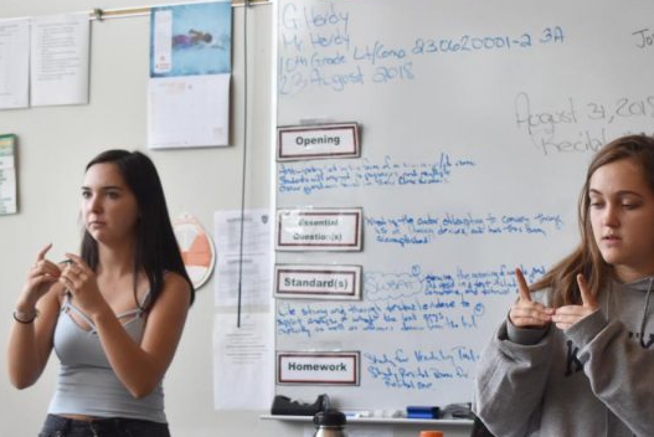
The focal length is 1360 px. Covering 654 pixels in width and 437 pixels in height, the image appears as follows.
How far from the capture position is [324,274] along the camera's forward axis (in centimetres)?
399

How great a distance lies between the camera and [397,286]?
154 inches

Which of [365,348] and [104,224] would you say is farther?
[365,348]

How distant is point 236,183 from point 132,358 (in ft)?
4.44

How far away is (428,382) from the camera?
385 cm

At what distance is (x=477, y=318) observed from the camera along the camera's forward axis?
3.82 meters

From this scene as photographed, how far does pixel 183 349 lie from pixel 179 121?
705mm

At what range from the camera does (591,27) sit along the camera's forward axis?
12.3 ft

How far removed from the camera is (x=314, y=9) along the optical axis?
4.07 metres

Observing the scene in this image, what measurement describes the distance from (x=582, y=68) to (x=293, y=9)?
89cm

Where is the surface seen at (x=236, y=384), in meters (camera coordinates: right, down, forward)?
(-0.27, 0.50, 4.10)

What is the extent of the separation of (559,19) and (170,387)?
1.60 meters

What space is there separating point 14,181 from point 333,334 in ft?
4.04

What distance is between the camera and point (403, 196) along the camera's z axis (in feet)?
12.9

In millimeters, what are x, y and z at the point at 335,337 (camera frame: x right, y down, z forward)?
(25, 344, 3958)

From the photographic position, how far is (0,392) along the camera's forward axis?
14.5 ft

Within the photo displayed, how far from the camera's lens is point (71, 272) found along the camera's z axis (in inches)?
114

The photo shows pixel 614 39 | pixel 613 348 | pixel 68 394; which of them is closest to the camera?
pixel 613 348

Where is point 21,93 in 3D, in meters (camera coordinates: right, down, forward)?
(-1.00, -0.41, 4.45)

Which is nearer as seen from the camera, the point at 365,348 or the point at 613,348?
the point at 613,348

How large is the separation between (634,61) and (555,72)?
0.22 meters

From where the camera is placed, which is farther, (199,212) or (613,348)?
(199,212)

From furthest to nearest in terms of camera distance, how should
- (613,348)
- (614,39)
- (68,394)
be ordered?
(614,39)
(68,394)
(613,348)
